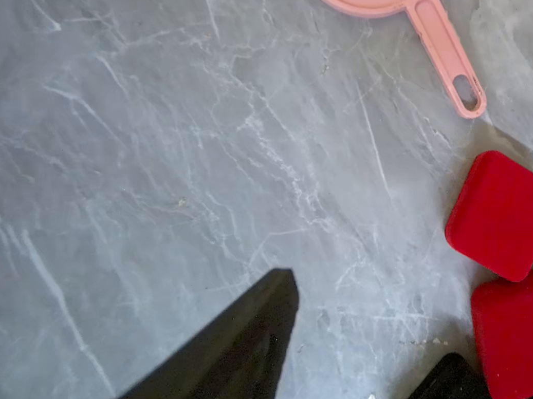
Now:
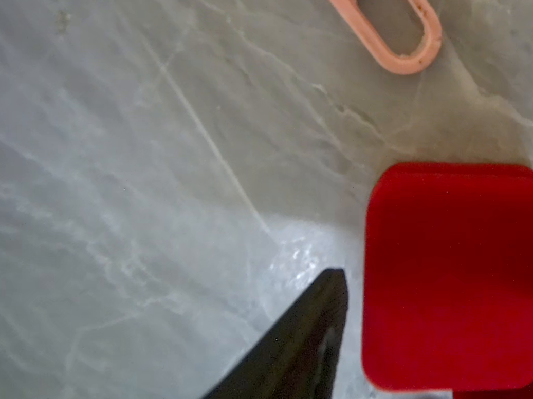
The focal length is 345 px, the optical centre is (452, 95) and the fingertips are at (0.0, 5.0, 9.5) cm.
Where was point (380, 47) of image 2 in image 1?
[460, 104]
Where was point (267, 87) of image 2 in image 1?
[404, 115]
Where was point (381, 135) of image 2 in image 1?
[451, 147]
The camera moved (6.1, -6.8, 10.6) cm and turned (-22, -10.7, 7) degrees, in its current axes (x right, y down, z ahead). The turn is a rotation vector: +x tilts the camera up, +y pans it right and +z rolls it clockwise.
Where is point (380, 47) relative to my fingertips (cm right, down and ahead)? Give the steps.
Same point in image 1: (460, 104)
Lens distortion: small
Without the rotation = (460, 104) rotated by (22, 10.7, -7) degrees = (521, -41)
Parallax in x = 521 − 380 = 141 px
Pixels from centre = 521 − 452 = 69 px
Depth = (focal length × move right − pixels from centre × move ahead) ÷ parallax = (345 × 6.1 − 69 × 10.6) ÷ 141 = (2104.5 − 731.4) ÷ 141 = 1373.1 ÷ 141 = 9.7 cm
Right of the camera = (x − centre x) × depth ÷ focal length = (380 − 452) × 9.7 ÷ 345 = -2.0 cm
Down from the camera = (y − centre y) × depth ÷ focal length = (47 − 95) × 9.7 ÷ 345 = -1.3 cm
Offset = (right, down, depth) − fingertips = (-2.0, -1.3, 9.7) − (0.0, 5.0, 9.5) = (-2.0, -6.3, 0.2) cm
Would closing now pinch that exact spot? no
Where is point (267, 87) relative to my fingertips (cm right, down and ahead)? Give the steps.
Same point in image 1: (404, 115)
Lens distortion: small
Without the rotation = (404, 115) rotated by (22, 10.7, -7) degrees = (463, -19)
Parallax in x = 463 − 267 = 196 px
Pixels from centre = 463 − 452 = 11 px
Depth = (focal length × move right − pixels from centre × move ahead) ÷ parallax = (345 × 6.1 − 11 × 10.6) ÷ 196 = (2104.5 − 116.6) ÷ 196 = 1987.9 ÷ 196 = 10.1 cm
Right of the camera = (x − centre x) × depth ÷ focal length = (267 − 452) × 10.1 ÷ 345 = -5.4 cm
Down from the camera = (y − centre y) × depth ÷ focal length = (87 − 95) × 10.1 ÷ 345 = -0.2 cm
Offset = (right, down, depth) − fingertips = (-5.4, -0.2, 10.1) − (0.0, 5.0, 9.5) = (-5.4, -5.2, 0.6) cm
Would closing now pinch that exact spot? no
